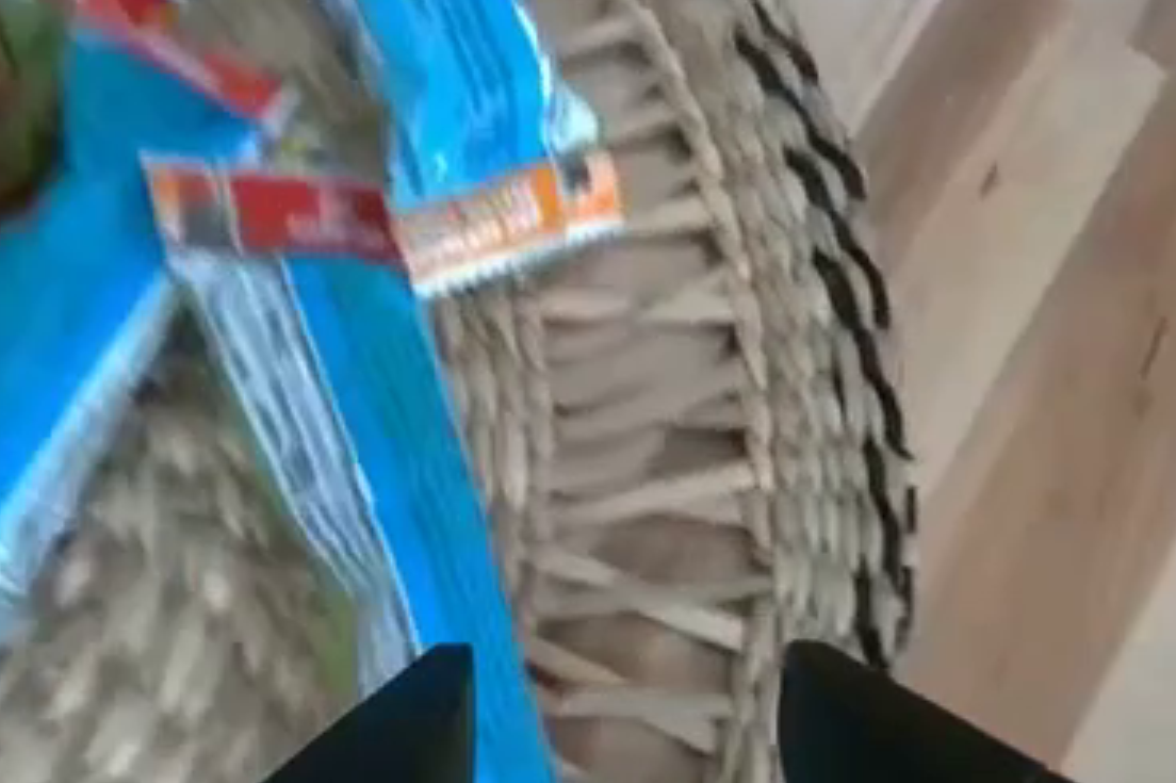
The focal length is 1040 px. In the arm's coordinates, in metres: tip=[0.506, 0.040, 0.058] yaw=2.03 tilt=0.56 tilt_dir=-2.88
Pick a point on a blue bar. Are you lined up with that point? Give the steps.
Blue bar: at (413, 535)
Going straight down, the gripper lands at: (550, 685)
Gap right in the picture ≈ -0.022 m
Gap up in the picture ≈ 0.020 m
Picture right, in the arm's axes = (cos(yaw), sin(yaw)) = (cos(2.03), sin(2.03)) = (-0.443, 0.896)
Picture up, in the arm's axes = (-sin(yaw), cos(yaw)) = (-0.896, -0.443)
Move = gap right × picture right + gap up × picture up = -0.022 × (-0.443, 0.896) + 0.020 × (-0.896, -0.443) = (-0.008, -0.029) m
Target = tip + move = (0.506, 0.040) + (-0.008, -0.029) = (0.498, 0.011) m
Length of the move = √((-0.008)² + (-0.029)²) = 0.030 m
Lined up (within 0.02 m)? 0.030 ≥ 0.02, so no
